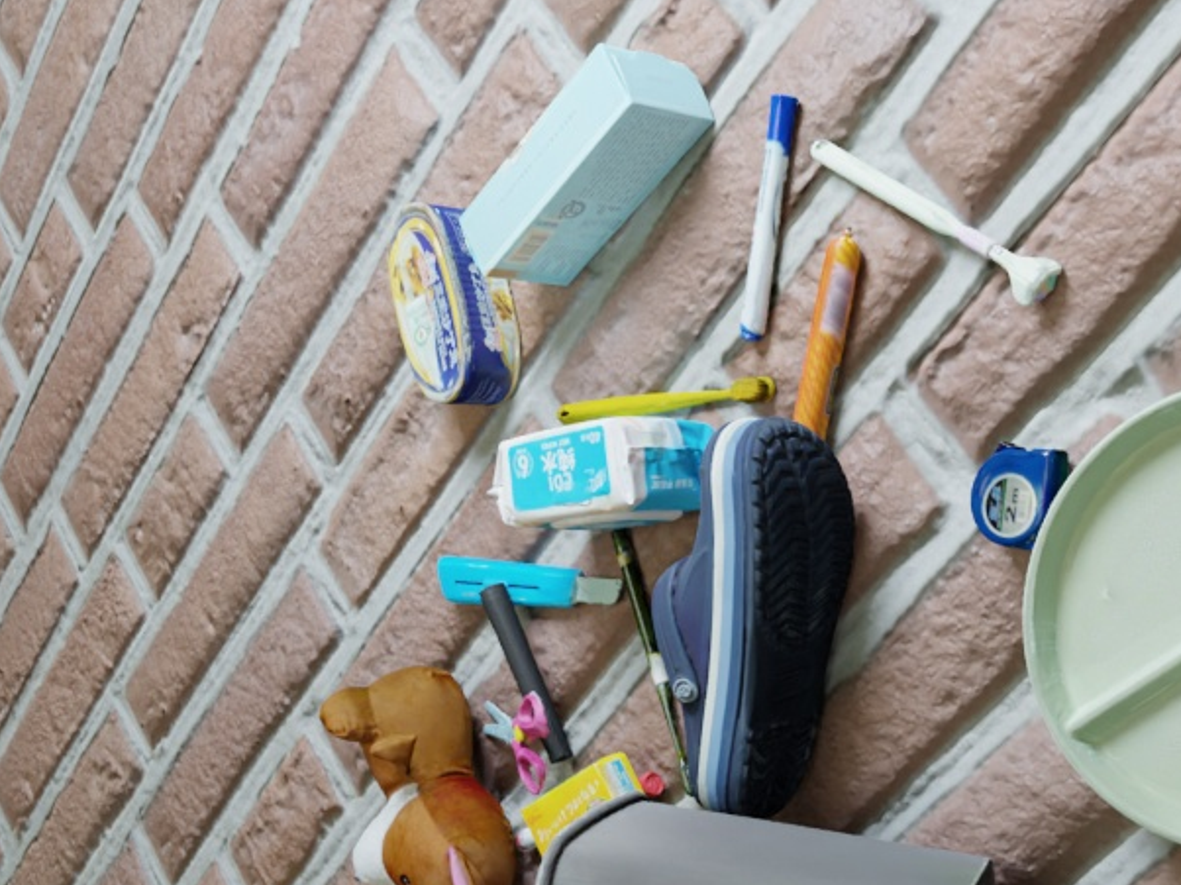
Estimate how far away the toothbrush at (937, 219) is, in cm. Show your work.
Edges: (811, 156), (1056, 287)
Physical size parallel to the image plane ≈ 15.5 cm
Apparent size = √((1056 - 811)² + (287 - 156)²) = 278 px
Focal length ≈ 1800 px
Distance from the camera = focal length · physical size / apparent size = 1800 · 15.5 / 278 = 100.4 cm
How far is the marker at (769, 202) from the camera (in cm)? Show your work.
Edges: (786, 93), (750, 342)
Physical size parallel to the image plane ≈ 15.2 cm
Apparent size = √((786 - 750)² + (342 - 93)²) = 252 px
Distance from the camera = focal length · physical size / apparent size = 1800 · 15.2 / 252 = 108.6 cm
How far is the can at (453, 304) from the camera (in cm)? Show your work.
Edges: (436, 205), (476, 404)
Physical size parallel to the image plane ≈ 14.3 cm
Apparent size = √((476 - 436)² + (404 - 205)²) = 203 px
Distance from the camera = focal length · physical size / apparent size = 1800 · 14.3 / 203 = 126.8 cm
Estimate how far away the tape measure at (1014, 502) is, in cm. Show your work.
Edges: (1049, 448), (999, 545)
Physical size parallel to the image plane ≈ 5.9 cm
Apparent size = √((1049 - 999)² + (545 - 448)²) = 109 px
Distance from the camera = focal length · physical size / apparent size = 1800 · 5.9 / 109 = 97.4 cm
